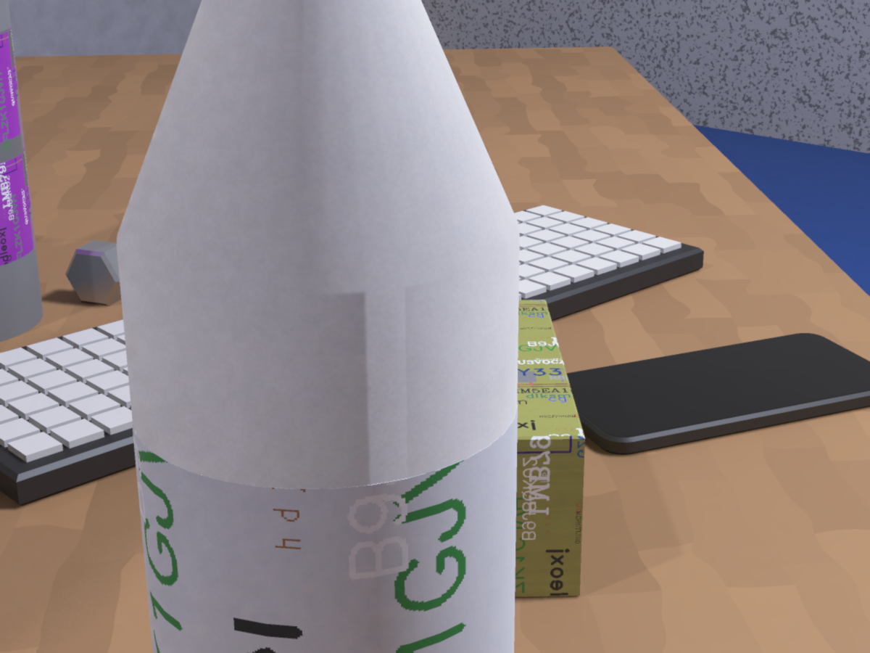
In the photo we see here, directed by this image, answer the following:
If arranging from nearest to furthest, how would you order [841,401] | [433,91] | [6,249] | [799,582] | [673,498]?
[433,91] → [799,582] → [673,498] → [841,401] → [6,249]

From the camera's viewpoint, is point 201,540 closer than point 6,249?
Yes

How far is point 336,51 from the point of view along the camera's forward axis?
23.6 cm

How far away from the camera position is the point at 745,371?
2.178ft

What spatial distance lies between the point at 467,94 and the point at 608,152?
25.2 cm

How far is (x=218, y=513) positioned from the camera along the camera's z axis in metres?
0.25

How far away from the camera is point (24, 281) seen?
736 mm

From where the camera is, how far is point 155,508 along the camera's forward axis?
0.27 m

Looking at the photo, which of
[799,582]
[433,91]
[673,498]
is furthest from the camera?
[673,498]

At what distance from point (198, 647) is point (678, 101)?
4.13m

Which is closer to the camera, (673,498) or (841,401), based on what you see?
(673,498)

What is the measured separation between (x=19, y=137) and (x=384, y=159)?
530 millimetres

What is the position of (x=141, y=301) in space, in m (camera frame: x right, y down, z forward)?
(-0.052, -0.004, 0.249)

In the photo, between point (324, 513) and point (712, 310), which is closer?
point (324, 513)

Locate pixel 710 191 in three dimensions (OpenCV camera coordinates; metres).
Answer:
(0.194, -0.095, 0.995)

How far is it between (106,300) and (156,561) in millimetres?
524

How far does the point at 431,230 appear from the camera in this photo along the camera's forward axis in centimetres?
24.1

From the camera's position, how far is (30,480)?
0.56m

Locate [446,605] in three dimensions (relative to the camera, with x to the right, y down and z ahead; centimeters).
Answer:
(0.2, 5.2, 26.4)

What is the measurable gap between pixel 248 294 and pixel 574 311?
1.757 feet

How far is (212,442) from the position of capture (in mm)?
248

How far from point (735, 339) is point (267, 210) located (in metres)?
0.52

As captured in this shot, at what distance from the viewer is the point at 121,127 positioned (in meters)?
1.20
